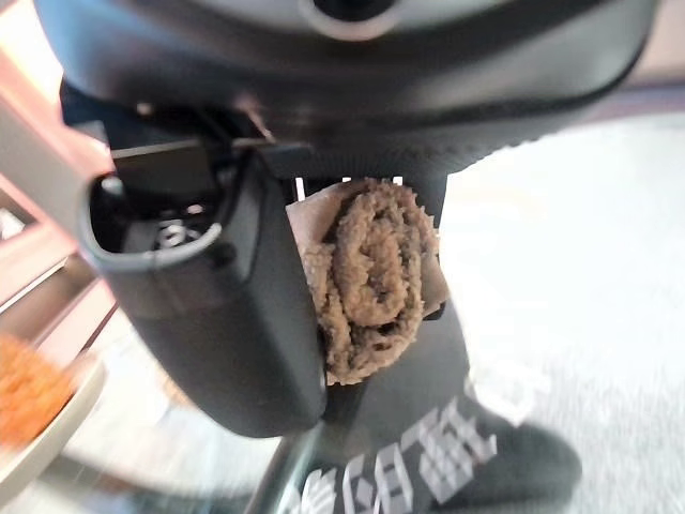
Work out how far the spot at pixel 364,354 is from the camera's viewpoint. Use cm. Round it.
The z-distance from the camera to the spot at pixel 364,354 is 9 cm.
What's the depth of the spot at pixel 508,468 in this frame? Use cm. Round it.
In this image, the depth of the spot at pixel 508,468 is roughly 14 cm.
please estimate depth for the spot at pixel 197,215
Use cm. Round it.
The spot at pixel 197,215 sits 6 cm from the camera.
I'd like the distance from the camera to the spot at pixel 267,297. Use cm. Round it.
The spot at pixel 267,297 appears at a camera distance of 6 cm.
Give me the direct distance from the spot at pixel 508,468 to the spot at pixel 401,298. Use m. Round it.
As the crow flies, the spot at pixel 508,468 to the spot at pixel 401,298 is 0.11 m.
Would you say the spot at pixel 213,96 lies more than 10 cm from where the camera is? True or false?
False
